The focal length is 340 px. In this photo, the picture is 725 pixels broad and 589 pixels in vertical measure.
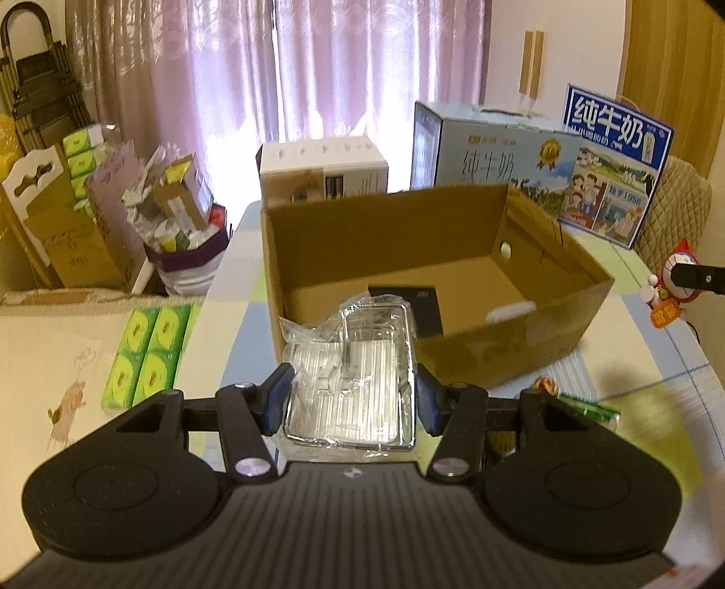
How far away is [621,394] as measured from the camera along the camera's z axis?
306 millimetres

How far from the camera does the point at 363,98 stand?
1.236 m

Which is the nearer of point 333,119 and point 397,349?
point 397,349

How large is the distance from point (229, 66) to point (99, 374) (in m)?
1.198

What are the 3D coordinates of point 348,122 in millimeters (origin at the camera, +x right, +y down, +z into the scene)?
(-21, -691, 1291)

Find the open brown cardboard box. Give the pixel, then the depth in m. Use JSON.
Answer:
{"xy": [458, 358], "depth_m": 0.254}

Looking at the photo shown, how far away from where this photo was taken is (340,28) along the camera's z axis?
1017 millimetres

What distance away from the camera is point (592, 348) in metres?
0.363

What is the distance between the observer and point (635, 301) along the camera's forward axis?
42.1 centimetres

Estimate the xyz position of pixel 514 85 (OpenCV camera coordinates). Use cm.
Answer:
(53.7, -67.6, 88.9)

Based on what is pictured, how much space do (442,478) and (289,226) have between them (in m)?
0.346

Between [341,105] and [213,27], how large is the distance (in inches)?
25.59

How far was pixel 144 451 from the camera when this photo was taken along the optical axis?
5.6cm

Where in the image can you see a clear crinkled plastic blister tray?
(349, 385)

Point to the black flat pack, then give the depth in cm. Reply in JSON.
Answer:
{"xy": [424, 308], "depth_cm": 35.8}

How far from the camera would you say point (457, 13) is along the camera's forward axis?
36.09 inches

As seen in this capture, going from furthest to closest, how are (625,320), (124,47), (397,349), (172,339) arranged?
(124,47) → (172,339) → (625,320) → (397,349)

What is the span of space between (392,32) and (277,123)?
0.597 meters

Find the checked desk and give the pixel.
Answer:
(644, 403)

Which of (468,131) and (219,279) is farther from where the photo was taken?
(219,279)

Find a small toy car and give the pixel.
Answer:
(546, 385)

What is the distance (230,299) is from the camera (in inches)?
16.97

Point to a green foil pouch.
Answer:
[589,410]
